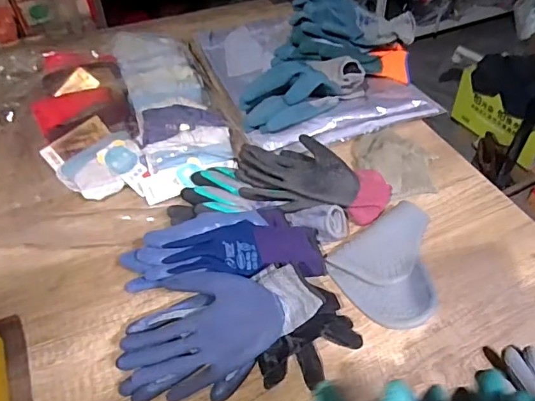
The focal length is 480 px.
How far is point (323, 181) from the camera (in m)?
0.677
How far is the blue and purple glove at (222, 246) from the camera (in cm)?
60.5
